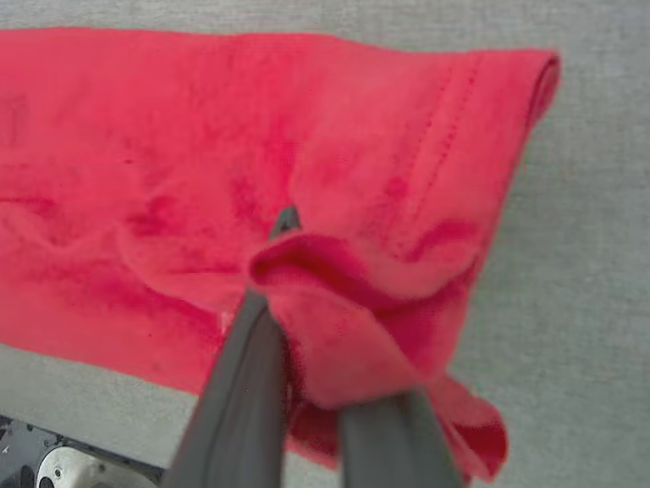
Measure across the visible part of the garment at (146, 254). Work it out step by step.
True size ≈ 14.5 cm
Opposite edges: (138, 375), (162, 32)
Size in the image = sqrt((162 - 138)^2 + (375 - 32)^2) = 344 px
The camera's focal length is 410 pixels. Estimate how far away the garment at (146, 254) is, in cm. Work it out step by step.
Depth = focal length * true size / size in the image = 410 * 14.5 / 344 = 17.3 cm
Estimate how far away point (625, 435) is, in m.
0.125
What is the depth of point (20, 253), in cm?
18.6
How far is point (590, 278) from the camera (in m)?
0.130
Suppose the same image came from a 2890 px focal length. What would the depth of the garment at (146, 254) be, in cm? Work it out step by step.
Depth = focal length * true size / size in the image = 2890 * 14.5 / 344 = 121.8 cm
